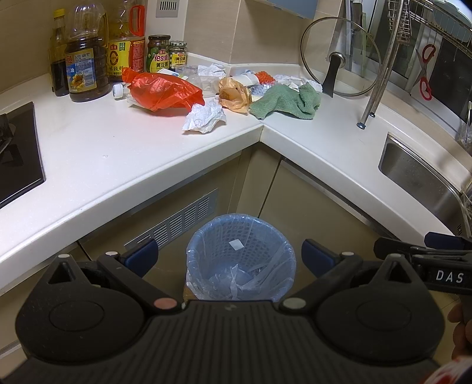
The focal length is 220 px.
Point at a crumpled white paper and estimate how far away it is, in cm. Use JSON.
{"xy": [205, 118], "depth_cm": 33.4}
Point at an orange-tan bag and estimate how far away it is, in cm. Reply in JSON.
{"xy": [234, 94], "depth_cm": 41.7}
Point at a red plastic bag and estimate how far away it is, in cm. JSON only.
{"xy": [162, 92], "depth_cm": 33.3}
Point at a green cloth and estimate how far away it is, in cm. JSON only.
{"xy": [288, 102], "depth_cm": 43.7}
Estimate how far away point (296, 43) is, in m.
0.69
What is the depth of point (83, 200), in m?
0.22
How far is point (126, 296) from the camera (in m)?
0.06
